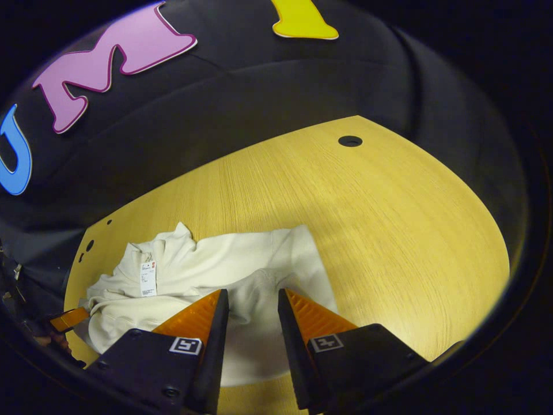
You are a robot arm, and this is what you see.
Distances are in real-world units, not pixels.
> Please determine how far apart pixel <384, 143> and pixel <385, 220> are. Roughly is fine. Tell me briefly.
0.23 meters
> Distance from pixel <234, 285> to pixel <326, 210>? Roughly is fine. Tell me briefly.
Straight line: 0.17 meters.
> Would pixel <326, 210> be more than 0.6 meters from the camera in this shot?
no
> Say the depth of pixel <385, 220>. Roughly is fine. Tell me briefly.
Roughly 0.22 meters from the viewpoint.
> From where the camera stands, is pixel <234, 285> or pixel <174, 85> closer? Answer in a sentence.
Pixel <234, 285> is closer to the camera.
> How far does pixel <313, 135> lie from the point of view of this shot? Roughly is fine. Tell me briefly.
Around 0.43 meters.
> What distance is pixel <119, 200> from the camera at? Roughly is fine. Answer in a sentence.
It's 0.42 meters away.
